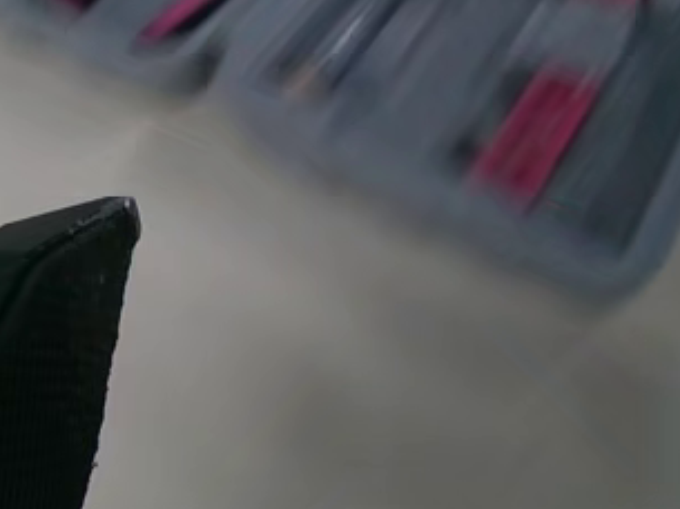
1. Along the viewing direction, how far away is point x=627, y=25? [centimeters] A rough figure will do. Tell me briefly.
It's about 24 centimetres away.
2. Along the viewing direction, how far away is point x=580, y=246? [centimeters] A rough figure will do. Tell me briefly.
It's about 20 centimetres away.
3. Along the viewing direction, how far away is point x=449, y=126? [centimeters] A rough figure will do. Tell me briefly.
It's about 22 centimetres away.
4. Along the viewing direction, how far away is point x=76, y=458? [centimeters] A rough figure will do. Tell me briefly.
It's about 8 centimetres away.
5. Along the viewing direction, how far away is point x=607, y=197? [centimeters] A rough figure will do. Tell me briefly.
It's about 21 centimetres away.
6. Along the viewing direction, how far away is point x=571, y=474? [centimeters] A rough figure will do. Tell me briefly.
It's about 19 centimetres away.
